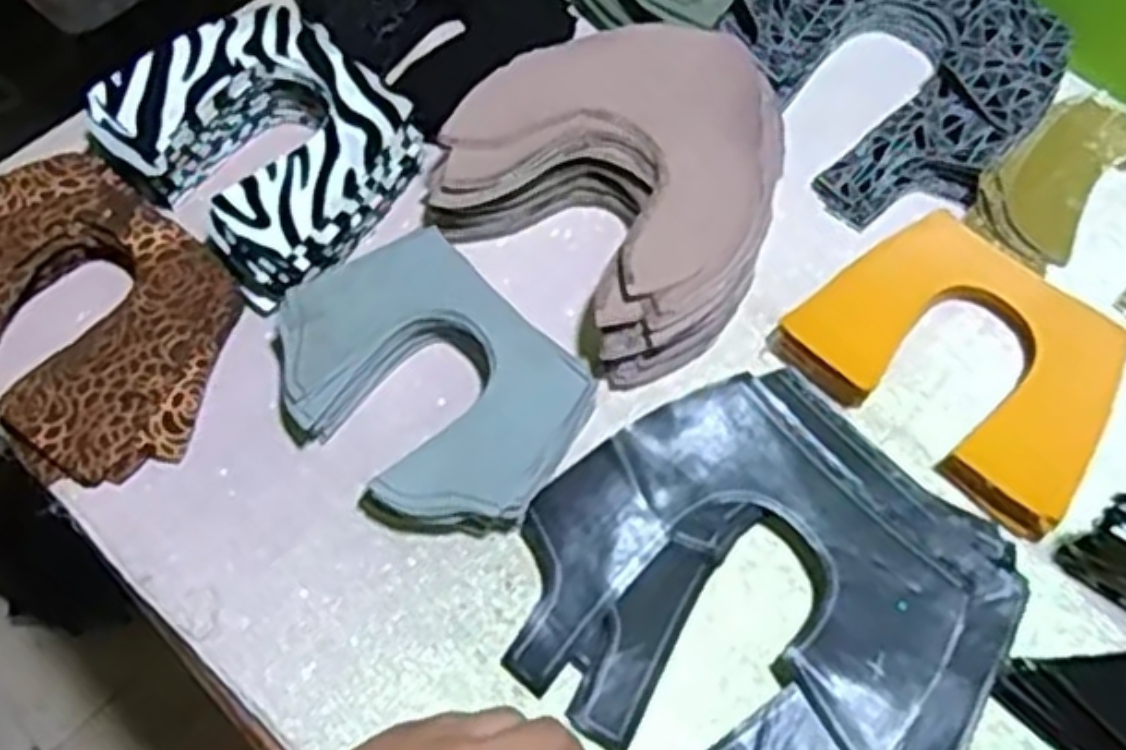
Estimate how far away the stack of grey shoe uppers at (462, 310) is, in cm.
57.0
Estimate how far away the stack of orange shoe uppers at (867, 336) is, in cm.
58.6
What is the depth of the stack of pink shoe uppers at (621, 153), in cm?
62.4
